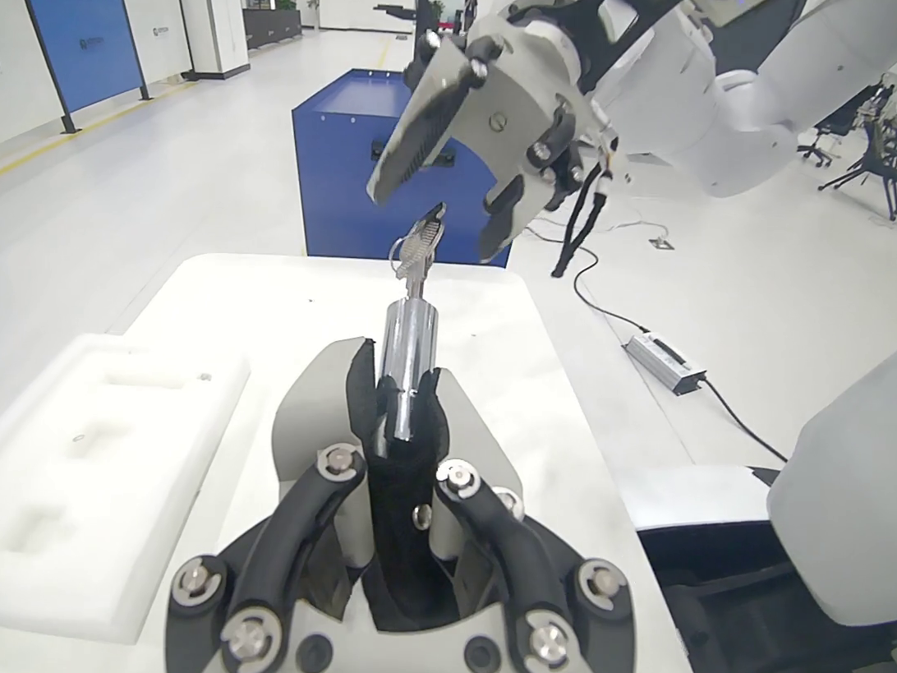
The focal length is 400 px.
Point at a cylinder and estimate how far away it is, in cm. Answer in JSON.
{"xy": [409, 348], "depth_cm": 12.6}
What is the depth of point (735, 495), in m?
0.692
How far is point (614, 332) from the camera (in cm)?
166.3
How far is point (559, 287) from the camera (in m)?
1.915
